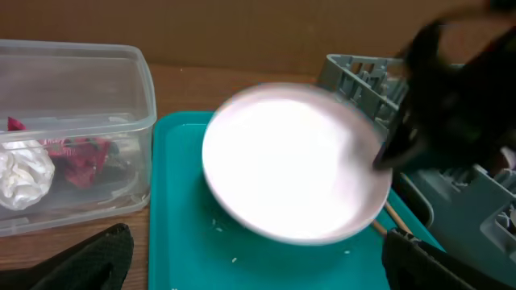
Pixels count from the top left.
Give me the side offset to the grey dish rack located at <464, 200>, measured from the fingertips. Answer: right: 22.3 cm
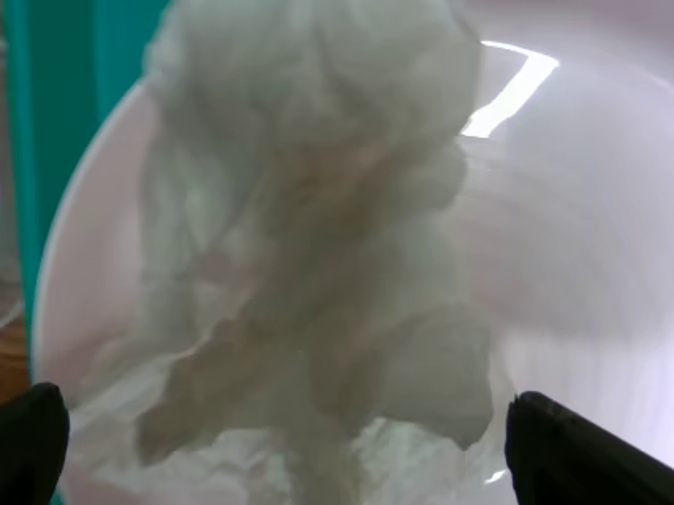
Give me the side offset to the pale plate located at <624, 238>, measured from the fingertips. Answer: right: 7.6 cm
